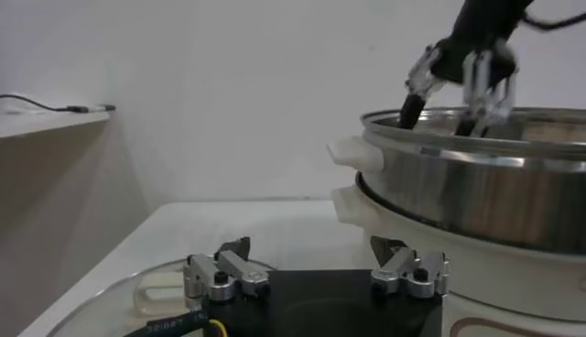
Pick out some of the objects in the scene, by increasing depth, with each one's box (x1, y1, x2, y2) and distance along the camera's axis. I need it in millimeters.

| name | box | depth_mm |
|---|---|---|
| metal steamer pot | [356, 108, 586, 255] | 192 |
| white electric cooker | [328, 109, 586, 337] | 206 |
| white shelf | [0, 112, 109, 138] | 442 |
| black cable | [0, 93, 115, 114] | 585 |

